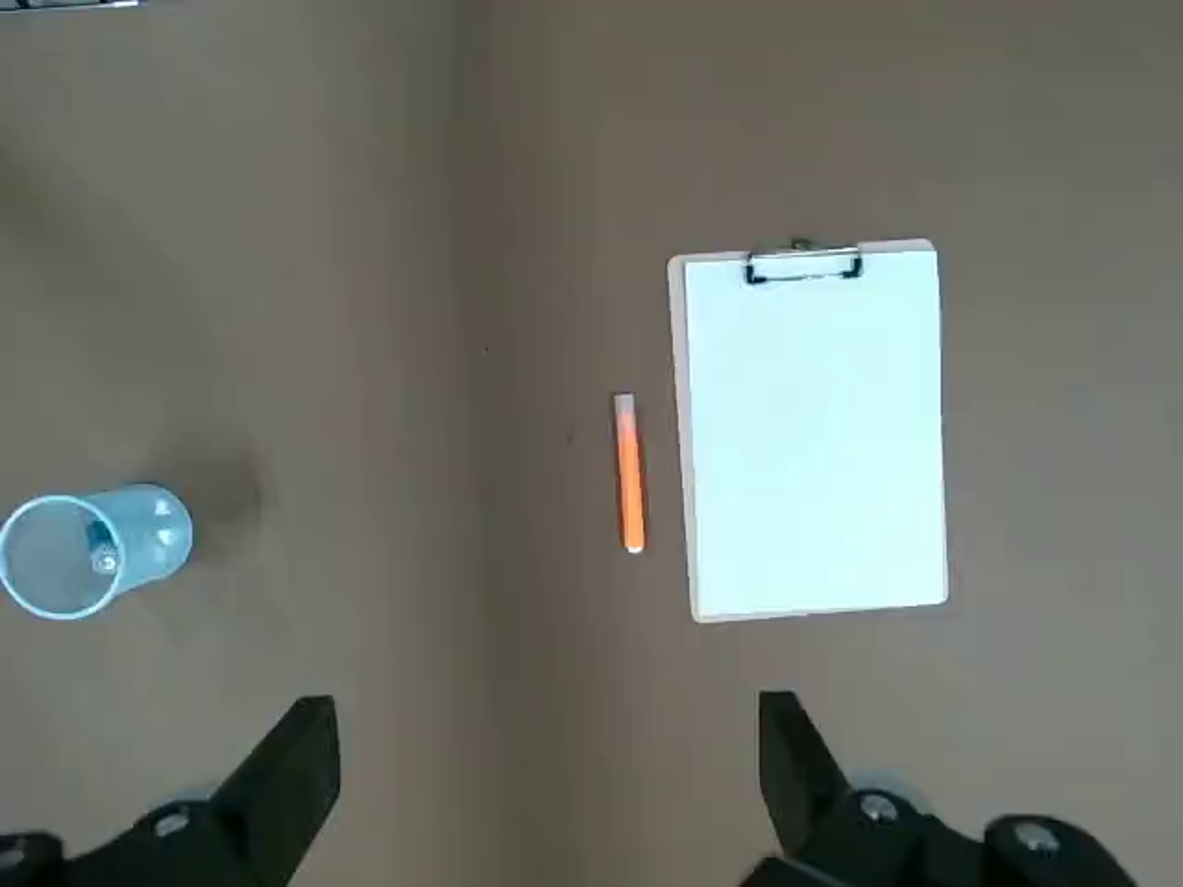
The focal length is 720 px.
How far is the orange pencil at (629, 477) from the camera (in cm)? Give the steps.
Real span ≈ 13.4 cm
Endpoints: (625, 394), (634, 552)
Span in pixels = √((634 − 625)² + (552 − 394)²) = 158 px
Distance from the camera = focal length × real span / span in pixels = 720 × 13.4 / 158 = 61.1 cm
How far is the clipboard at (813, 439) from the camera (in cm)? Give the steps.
Real span ≈ 31.4 cm
Endpoints: (800, 240), (825, 611)
Span in pixels = √((825 − 800)² + (611 − 240)²) = 372 px
Distance from the camera = focal length × real span / span in pixels = 720 × 31.4 / 372 = 60.8 cm
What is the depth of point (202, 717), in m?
0.61
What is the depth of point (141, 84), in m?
0.58
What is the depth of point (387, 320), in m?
0.59
